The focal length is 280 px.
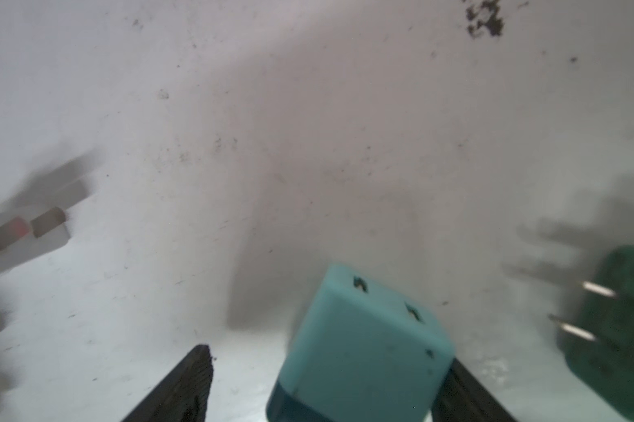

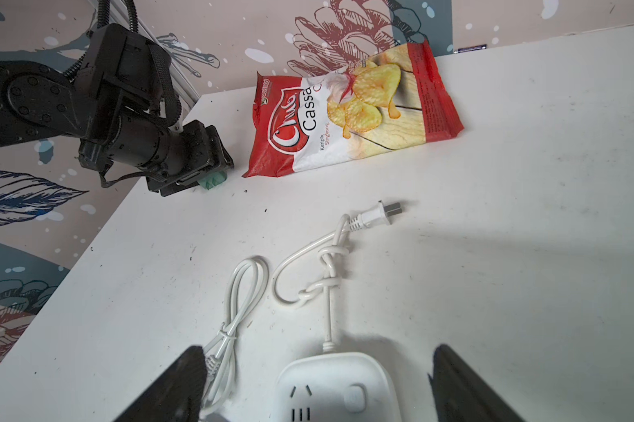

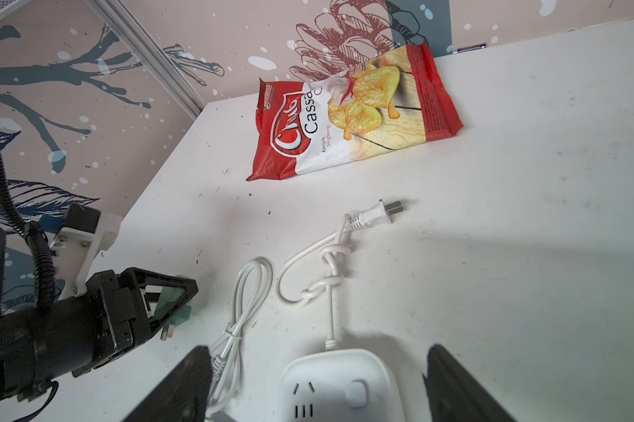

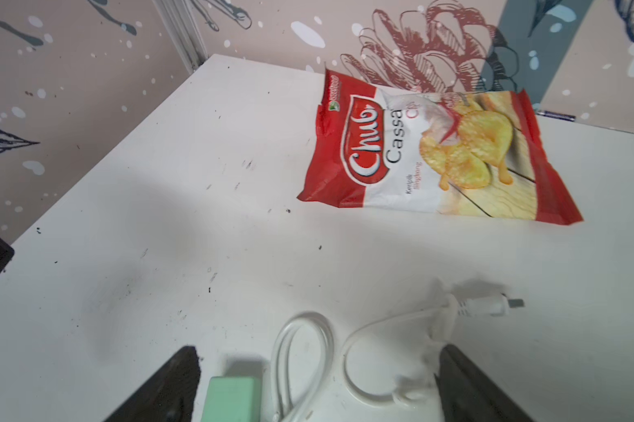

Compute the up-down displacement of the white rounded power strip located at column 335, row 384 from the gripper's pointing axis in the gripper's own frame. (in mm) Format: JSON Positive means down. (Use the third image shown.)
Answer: {"down_mm": 126}
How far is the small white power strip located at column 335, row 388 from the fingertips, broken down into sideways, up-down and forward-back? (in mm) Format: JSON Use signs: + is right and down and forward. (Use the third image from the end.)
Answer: {"right_mm": 15, "down_mm": 126, "forward_mm": 65}
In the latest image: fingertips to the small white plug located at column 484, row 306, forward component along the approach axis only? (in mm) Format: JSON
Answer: {"result_mm": 110}
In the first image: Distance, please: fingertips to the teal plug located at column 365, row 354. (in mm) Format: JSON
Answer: {"result_mm": 27}
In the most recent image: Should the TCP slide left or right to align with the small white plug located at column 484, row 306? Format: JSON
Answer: {"result": "right"}
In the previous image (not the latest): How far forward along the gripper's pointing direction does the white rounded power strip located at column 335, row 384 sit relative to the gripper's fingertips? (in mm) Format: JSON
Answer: {"result_mm": 68}
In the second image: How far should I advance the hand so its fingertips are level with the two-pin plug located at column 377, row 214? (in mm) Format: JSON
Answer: {"result_mm": 185}
